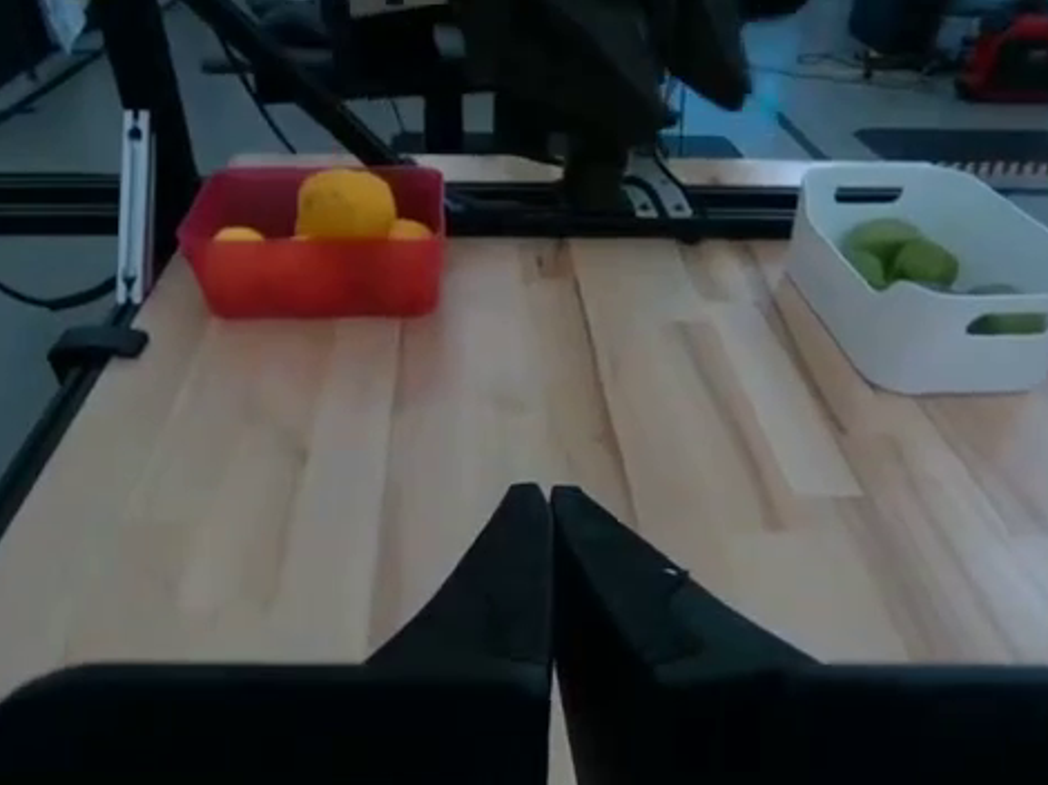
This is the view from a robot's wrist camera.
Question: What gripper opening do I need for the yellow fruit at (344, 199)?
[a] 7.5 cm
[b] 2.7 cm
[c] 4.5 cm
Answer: [c] 4.5 cm

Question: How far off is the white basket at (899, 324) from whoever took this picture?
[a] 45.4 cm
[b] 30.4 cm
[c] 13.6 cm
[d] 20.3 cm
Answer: [a] 45.4 cm

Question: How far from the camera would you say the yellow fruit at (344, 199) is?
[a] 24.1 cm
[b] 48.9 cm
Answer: [b] 48.9 cm

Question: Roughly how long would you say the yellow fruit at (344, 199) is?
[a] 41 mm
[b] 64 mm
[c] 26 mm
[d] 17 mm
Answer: [b] 64 mm

